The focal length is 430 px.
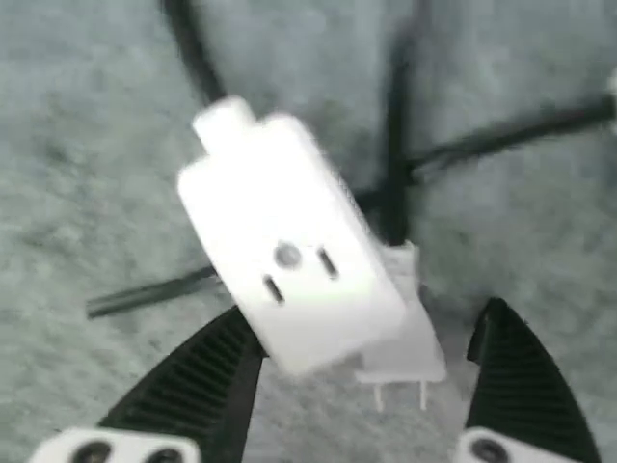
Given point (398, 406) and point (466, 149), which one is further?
point (398, 406)

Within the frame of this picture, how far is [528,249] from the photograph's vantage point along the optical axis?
0.115 m

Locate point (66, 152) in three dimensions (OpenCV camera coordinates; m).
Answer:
(-0.062, -0.019, 0.107)

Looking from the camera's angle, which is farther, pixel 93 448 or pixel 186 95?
pixel 186 95

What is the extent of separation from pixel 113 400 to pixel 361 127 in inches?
4.63

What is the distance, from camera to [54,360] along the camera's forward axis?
13.5cm

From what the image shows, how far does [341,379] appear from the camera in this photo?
13.6cm

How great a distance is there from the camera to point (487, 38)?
0.307ft

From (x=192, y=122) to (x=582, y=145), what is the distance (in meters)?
0.092

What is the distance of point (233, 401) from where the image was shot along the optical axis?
8.9 cm

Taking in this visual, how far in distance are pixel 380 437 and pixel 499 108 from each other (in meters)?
0.109

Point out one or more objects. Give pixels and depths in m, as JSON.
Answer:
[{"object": "white outlet socket", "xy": [289, 280], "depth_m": 0.091}, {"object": "white two-prong plug", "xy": [401, 362], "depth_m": 0.116}]

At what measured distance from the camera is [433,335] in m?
0.115

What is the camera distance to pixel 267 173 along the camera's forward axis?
3.41 inches

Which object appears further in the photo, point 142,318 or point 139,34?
point 142,318

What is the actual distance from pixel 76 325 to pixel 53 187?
0.142ft

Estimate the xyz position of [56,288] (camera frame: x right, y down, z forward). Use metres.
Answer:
(-0.074, 0.016, 0.124)

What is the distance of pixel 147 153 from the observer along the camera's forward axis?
0.348 feet
